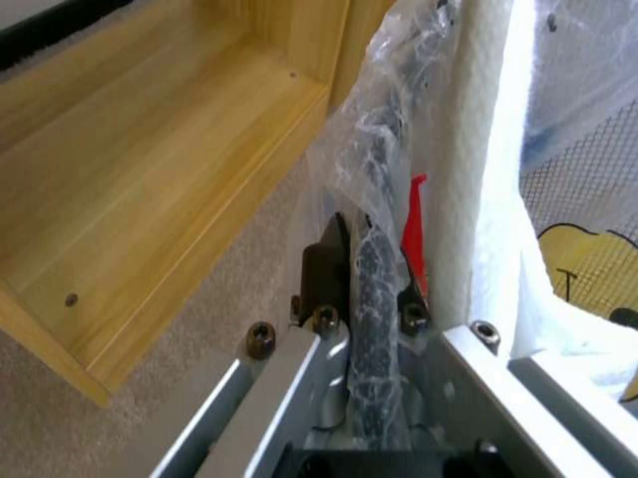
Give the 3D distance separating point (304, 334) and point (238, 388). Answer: Approx. 21 millimetres.
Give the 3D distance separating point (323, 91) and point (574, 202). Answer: Approx. 526 millimetres.
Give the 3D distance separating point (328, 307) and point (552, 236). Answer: Approx. 192 millimetres.
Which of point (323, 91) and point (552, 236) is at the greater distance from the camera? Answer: Point (323, 91).
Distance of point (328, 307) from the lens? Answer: Approx. 103 millimetres.
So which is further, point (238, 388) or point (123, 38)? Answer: Point (123, 38).
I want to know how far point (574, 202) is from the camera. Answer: Approx. 198 millimetres.
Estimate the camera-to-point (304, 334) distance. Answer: Approx. 92 millimetres.
